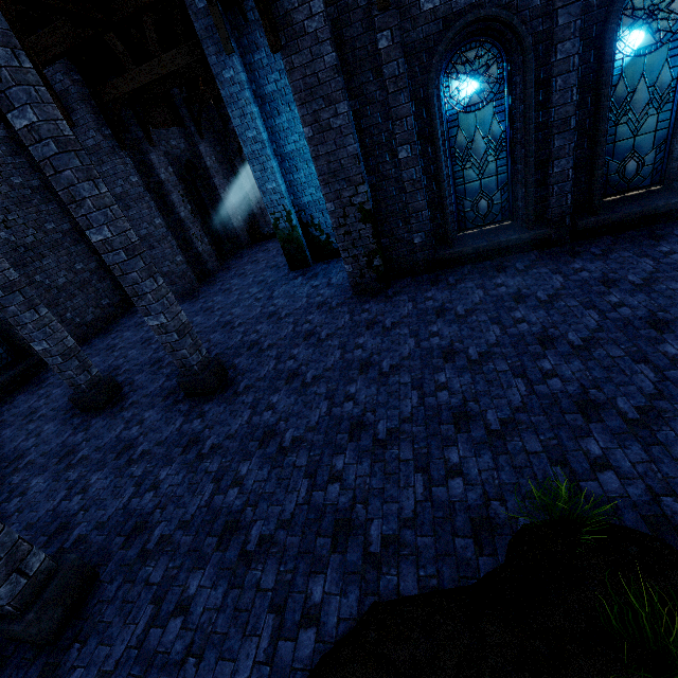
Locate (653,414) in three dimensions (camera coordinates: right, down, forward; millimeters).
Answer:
(3625, 874, 3912)

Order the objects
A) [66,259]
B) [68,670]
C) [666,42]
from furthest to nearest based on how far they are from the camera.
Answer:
[66,259] → [666,42] → [68,670]

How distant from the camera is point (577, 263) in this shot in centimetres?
713

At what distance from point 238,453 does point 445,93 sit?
26.6ft

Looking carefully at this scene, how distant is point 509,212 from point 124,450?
9756mm

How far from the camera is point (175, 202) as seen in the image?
13695 mm

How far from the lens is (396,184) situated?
784 cm

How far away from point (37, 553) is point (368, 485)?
3.79 m

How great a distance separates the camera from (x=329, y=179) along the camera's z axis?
24.7 ft

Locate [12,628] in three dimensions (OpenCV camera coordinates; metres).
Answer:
(-3.37, 2.99, 3.50)

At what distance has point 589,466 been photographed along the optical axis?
3639mm

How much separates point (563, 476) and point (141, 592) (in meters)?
4.88

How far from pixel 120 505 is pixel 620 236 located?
10991mm

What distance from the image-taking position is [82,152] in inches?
203

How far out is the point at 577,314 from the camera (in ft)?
18.9

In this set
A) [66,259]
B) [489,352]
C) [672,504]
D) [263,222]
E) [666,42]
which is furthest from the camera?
[263,222]

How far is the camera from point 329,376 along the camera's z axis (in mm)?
6359

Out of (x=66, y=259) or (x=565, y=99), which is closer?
(x=565, y=99)

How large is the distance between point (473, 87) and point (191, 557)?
374 inches

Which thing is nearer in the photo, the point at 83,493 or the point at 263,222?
the point at 83,493

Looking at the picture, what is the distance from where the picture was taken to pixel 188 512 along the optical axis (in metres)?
4.70

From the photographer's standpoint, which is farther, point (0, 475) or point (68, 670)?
point (0, 475)

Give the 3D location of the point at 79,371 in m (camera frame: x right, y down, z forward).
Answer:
(-5.78, 0.72, 7.56)
